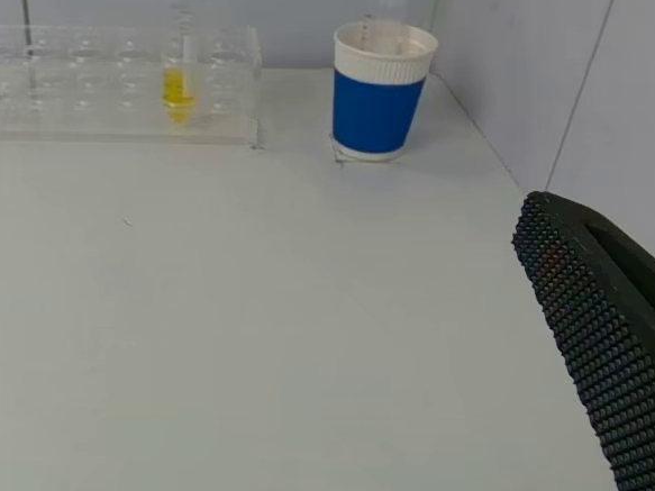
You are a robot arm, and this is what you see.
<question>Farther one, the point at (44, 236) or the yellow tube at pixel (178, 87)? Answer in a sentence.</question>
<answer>Between the point at (44, 236) and the yellow tube at pixel (178, 87), the greater distance from the camera belongs to the yellow tube at pixel (178, 87).</answer>
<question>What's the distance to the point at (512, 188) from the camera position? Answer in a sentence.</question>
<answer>In this image, the depth of the point at (512, 188) is roughly 59.3 cm.</answer>
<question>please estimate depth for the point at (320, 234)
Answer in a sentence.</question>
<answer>Seen from the camera, the point at (320, 234) lies at a depth of 50.8 cm.</answer>
